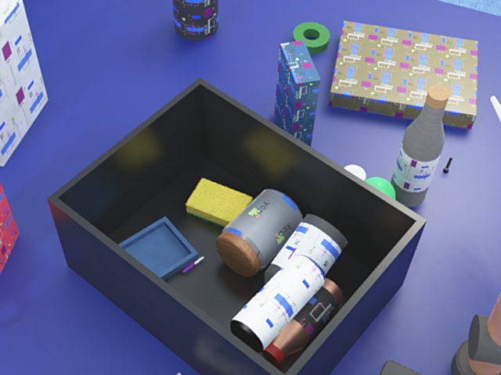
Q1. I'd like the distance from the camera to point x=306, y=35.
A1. around 1.46 metres

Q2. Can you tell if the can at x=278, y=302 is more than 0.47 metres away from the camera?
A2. yes

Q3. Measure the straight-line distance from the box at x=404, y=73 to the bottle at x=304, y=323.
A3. around 0.54 metres

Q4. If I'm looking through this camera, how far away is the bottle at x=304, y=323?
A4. around 1.04 metres

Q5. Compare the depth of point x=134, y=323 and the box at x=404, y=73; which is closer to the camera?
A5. point x=134, y=323

